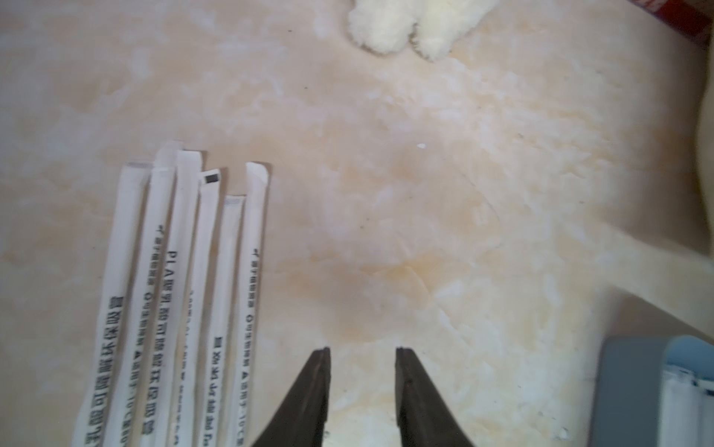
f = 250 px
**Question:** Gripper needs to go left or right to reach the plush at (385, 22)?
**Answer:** right

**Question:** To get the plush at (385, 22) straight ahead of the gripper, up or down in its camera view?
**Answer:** up

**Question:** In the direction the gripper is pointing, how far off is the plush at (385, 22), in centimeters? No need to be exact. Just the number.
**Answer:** 16

